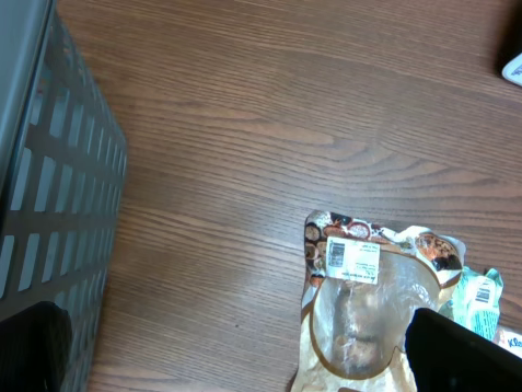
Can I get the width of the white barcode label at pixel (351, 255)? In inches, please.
about 1.9 inches
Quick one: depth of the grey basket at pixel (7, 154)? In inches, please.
about 3.9 inches
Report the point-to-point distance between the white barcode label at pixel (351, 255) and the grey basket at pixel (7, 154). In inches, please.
about 12.0 inches
